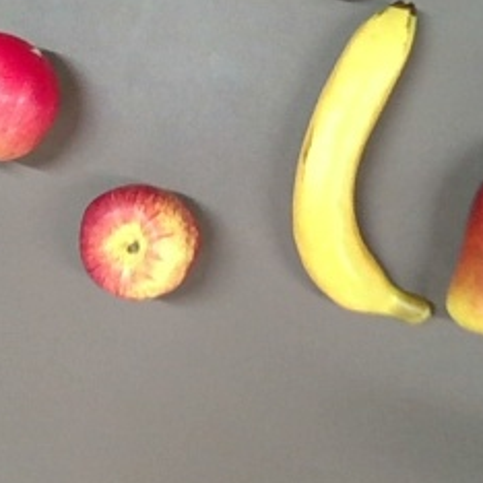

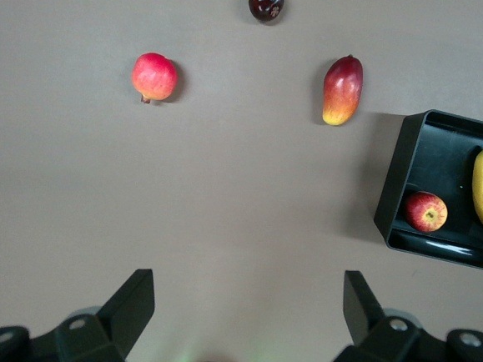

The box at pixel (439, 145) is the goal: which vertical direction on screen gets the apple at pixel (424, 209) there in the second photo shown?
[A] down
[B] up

B

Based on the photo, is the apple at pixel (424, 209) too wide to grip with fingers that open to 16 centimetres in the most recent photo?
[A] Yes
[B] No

B

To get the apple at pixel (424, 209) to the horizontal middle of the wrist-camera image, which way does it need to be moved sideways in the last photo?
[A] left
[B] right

A

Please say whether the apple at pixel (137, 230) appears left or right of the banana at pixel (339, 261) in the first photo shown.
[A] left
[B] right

A

